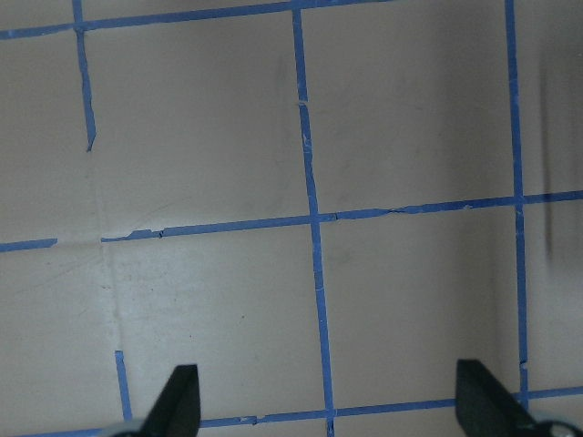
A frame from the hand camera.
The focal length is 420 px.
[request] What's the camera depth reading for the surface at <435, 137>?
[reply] 48.2 cm
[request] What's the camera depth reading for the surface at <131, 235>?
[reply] 49.4 cm
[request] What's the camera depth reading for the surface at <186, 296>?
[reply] 50.1 cm
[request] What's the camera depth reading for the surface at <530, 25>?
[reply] 46.9 cm
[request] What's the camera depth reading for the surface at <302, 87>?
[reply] 47.7 cm
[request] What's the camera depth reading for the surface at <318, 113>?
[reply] 47.9 cm
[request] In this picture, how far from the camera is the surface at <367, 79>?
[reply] 47.6 cm
